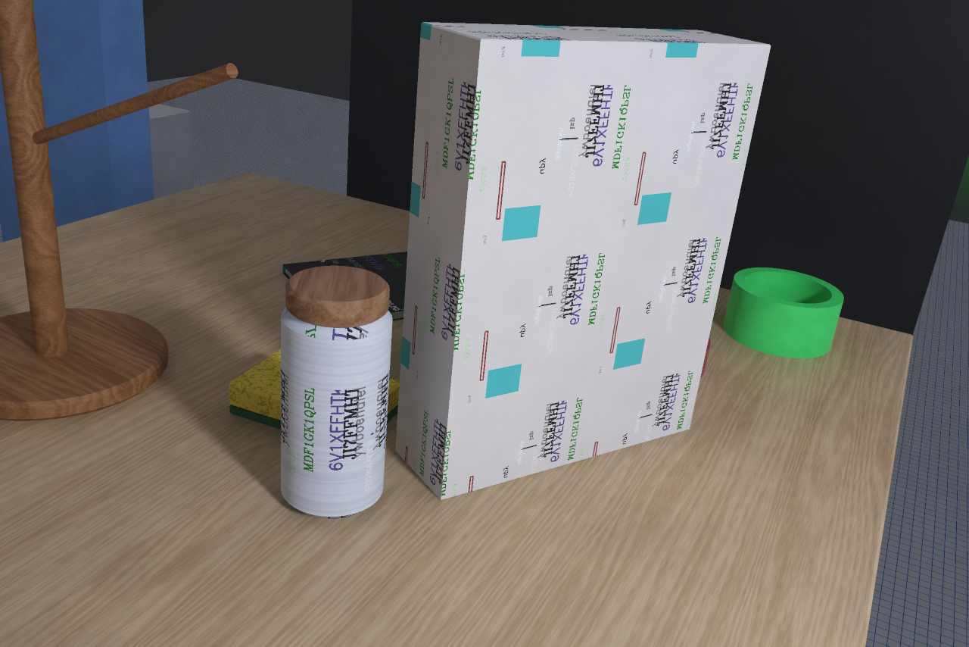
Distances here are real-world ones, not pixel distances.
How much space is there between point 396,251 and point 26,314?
367 mm

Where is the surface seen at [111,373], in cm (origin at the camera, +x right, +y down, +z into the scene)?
(-25.9, 3.4, 62.9)

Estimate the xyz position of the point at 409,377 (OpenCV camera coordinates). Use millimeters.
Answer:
(-47, 34, 563)

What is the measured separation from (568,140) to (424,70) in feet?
0.287

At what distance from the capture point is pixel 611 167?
0.519 meters

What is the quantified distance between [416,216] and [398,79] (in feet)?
2.726

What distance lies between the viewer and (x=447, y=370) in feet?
1.703

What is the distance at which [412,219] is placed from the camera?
529mm

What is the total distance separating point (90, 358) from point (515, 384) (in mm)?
316

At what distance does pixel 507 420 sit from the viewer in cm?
55.5

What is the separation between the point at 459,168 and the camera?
1.560 feet

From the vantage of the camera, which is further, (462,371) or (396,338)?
(396,338)

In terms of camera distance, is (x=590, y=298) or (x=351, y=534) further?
(x=590, y=298)

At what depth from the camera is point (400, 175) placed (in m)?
1.350

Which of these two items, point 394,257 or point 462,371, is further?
point 394,257

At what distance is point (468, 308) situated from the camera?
504 mm

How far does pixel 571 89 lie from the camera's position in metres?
0.482
